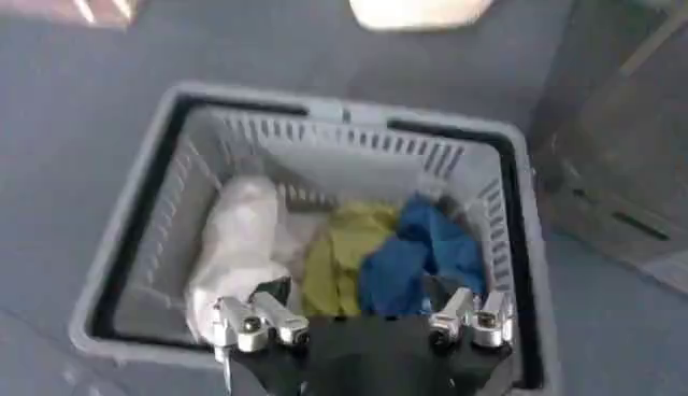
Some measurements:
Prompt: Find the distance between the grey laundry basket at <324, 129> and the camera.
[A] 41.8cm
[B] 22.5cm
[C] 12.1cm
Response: A

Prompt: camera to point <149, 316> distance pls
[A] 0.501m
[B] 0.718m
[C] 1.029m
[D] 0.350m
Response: D

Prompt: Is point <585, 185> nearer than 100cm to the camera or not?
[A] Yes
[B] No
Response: A

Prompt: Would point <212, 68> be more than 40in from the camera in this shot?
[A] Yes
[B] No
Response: B

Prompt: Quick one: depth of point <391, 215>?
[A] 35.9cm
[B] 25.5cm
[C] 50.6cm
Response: C

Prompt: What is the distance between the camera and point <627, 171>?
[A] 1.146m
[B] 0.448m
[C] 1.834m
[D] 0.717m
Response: B

